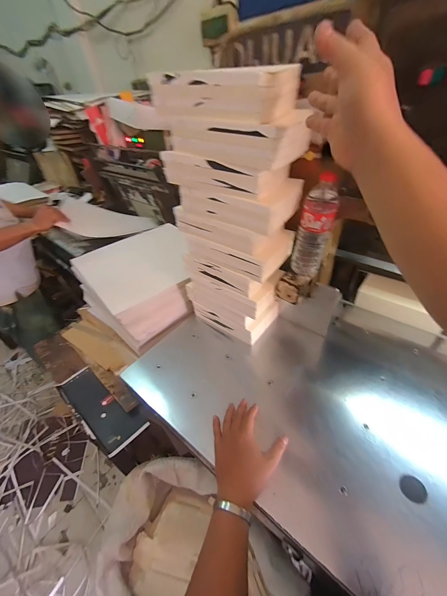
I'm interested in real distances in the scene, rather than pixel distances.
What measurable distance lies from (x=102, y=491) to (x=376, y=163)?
1.458 meters

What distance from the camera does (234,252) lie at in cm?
54.0

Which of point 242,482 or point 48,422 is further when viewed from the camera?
point 48,422

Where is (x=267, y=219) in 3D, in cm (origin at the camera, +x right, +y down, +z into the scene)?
(8.2, -14.7, 45.8)

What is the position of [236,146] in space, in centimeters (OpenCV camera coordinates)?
(2.2, -25.1, 40.6)

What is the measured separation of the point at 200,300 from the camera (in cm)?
72.4

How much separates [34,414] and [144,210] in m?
1.306

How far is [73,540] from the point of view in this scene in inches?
37.20

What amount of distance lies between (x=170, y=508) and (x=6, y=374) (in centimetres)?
148.2

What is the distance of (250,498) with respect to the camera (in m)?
0.407

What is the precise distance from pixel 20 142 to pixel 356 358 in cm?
287.7

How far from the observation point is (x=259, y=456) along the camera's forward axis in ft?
1.466

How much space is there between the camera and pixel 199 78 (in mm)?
379

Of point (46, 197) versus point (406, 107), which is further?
point (46, 197)

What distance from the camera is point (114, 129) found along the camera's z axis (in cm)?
132.8

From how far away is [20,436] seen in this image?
124.2 cm

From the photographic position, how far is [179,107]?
1.374 feet

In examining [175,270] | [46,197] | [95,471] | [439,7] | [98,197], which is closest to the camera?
[439,7]

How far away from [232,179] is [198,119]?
10.8 centimetres

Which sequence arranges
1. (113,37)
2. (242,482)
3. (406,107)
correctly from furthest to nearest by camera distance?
(113,37), (242,482), (406,107)

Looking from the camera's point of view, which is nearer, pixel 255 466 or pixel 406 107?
pixel 406 107

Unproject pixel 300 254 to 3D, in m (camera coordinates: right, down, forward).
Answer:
(0.182, -0.104, 0.580)

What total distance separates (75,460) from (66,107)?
5.914 feet
